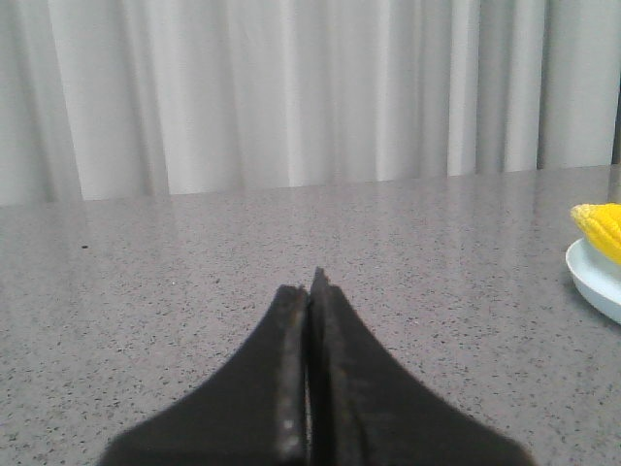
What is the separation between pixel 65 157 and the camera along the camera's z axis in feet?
2.376

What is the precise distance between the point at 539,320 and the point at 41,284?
411mm

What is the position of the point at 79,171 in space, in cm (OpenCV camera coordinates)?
(-34.5, -6.0, 71.2)

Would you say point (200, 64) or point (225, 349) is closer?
point (225, 349)

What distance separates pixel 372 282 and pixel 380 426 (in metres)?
0.331

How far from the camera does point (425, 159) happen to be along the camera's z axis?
73.8cm

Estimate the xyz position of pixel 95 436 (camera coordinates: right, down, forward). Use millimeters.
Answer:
(-110, 115, 245)

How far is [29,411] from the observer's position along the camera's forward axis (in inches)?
10.50

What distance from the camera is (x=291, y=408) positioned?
0.067 meters

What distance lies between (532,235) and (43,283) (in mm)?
462

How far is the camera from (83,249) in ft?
1.696

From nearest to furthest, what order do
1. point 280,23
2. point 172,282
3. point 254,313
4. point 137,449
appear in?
point 137,449 < point 254,313 < point 172,282 < point 280,23

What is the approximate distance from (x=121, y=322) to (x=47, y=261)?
0.188 m

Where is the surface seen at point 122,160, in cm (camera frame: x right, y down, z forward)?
(-28.6, -7.7, 72.6)

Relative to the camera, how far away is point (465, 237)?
47.4 cm

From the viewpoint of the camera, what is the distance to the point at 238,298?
1.239 ft

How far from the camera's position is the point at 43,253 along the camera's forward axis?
0.512 meters

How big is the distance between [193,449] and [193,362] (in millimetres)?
261

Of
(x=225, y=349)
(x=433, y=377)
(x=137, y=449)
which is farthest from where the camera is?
(x=225, y=349)

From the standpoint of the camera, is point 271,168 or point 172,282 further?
point 271,168

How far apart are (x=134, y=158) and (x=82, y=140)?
0.074m

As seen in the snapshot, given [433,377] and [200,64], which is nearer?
[433,377]

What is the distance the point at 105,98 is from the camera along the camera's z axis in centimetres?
69.7
